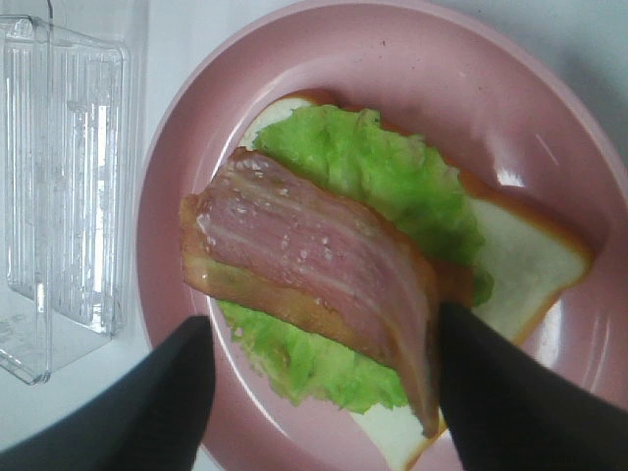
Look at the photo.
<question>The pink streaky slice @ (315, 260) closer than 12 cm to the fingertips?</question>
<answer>Yes.</answer>
